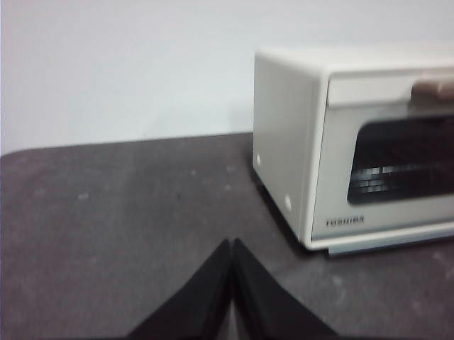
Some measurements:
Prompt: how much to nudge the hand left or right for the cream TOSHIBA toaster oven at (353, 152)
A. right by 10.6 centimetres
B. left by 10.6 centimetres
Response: A

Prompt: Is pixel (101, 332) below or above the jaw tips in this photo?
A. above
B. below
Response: B

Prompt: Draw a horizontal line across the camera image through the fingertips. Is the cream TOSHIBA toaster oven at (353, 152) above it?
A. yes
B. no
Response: A

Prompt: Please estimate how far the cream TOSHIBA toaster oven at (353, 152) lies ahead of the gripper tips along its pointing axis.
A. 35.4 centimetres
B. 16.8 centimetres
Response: B

